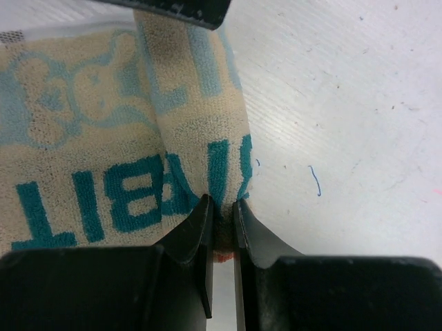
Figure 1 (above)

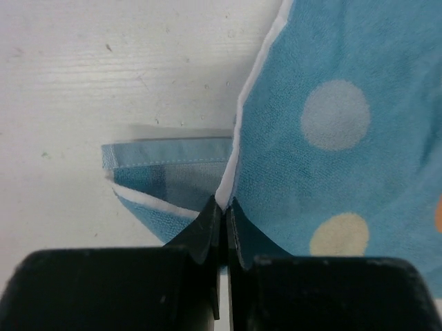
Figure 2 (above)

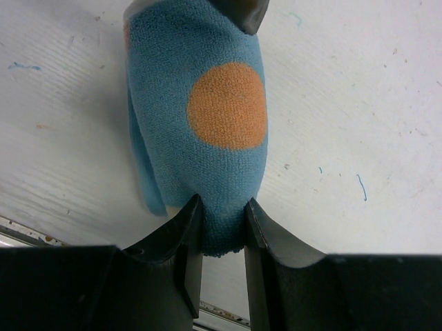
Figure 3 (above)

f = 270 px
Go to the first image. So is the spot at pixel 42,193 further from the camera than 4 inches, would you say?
yes
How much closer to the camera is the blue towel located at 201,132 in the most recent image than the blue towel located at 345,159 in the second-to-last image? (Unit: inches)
2 inches
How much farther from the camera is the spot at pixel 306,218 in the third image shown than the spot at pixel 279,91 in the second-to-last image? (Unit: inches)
2 inches
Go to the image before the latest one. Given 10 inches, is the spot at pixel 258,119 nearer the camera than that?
yes
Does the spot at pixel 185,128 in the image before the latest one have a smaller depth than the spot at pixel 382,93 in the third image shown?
yes
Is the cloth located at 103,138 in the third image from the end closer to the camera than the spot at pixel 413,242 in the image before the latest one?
yes
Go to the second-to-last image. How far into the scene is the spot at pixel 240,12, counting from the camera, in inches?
approximately 6 inches
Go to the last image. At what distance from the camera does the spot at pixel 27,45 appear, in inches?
approximately 6 inches
